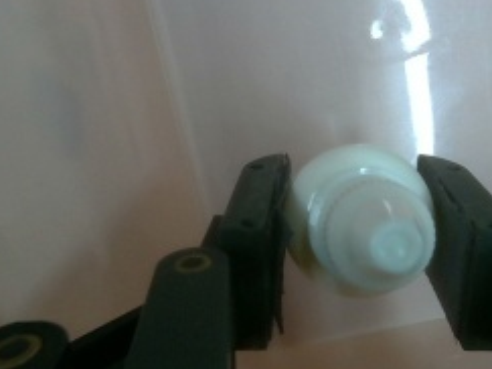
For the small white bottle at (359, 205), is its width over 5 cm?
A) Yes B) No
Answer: B)
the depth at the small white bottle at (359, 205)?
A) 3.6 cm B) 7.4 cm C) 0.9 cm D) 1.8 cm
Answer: B)
